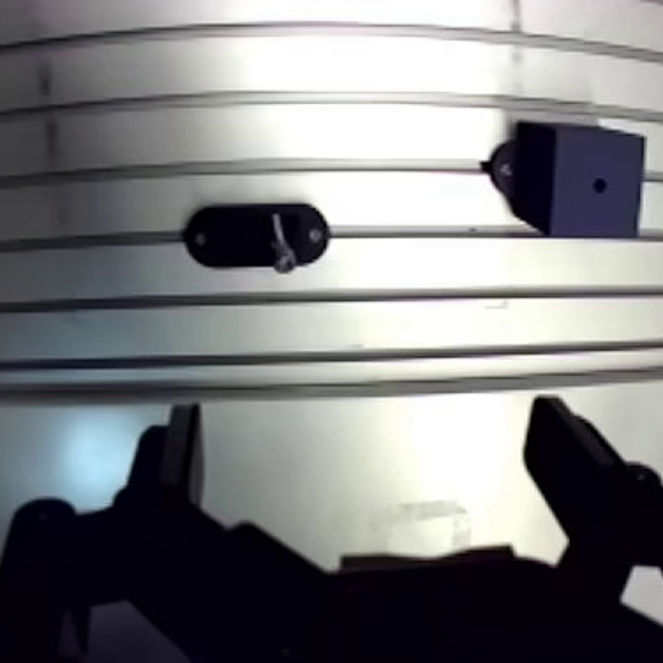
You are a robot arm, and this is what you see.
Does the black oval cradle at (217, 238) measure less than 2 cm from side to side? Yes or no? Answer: no
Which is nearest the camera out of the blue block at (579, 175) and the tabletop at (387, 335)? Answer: blue block
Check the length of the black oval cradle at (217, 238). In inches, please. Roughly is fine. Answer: 4
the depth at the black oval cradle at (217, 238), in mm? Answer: 481
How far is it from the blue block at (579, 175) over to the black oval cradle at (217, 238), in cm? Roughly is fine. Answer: 26
